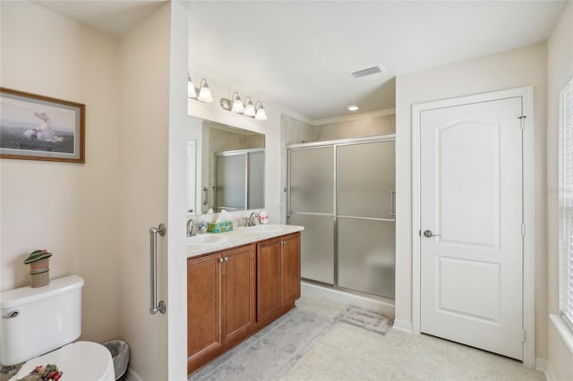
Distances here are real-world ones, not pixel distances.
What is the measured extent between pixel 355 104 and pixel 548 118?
194cm

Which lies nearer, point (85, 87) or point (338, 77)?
point (85, 87)

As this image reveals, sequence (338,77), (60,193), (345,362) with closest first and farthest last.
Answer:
1. (60,193)
2. (345,362)
3. (338,77)

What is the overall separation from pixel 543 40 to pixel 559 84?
514mm

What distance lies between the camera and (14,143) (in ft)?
5.20

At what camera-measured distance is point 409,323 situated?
256cm

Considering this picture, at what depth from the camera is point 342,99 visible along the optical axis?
3348mm

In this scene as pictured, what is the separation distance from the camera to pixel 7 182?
156 cm

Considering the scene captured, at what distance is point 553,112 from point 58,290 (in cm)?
335

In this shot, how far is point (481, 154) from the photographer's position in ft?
7.35

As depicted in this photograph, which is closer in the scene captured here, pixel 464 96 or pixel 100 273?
pixel 100 273

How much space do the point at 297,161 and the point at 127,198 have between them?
2271mm

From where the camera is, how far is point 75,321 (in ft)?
5.38

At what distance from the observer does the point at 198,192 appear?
2.62 metres

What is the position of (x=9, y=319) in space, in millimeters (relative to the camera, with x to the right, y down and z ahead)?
(-1428, 666, 1397)

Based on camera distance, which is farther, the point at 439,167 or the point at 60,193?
the point at 439,167

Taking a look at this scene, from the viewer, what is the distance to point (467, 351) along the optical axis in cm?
226

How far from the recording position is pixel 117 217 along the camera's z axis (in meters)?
2.00

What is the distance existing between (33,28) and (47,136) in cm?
65

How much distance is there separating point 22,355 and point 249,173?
224 cm

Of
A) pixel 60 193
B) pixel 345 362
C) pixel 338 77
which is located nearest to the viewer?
pixel 60 193

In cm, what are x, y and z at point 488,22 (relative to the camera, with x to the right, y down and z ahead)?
(134, -111, 180)

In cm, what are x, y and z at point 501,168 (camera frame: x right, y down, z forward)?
(171, -17, 216)
